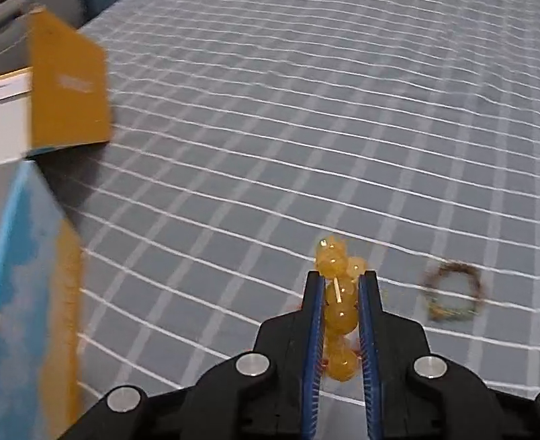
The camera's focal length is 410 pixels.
Operator: Please tell me the depth of pixel (291,5) as seen from the camera. Measure in centimeters. No need to be exact. Don't use digits.
Robot: seventy-five centimetres
Operator: distance camera pixel (524,93)
Measure in centimeters. No need to be exact. Don't use digits.
Robot: fifty-one centimetres
Operator: Depth-wise, which is further back, pixel (295,70) or pixel (507,199)?
Robot: pixel (295,70)
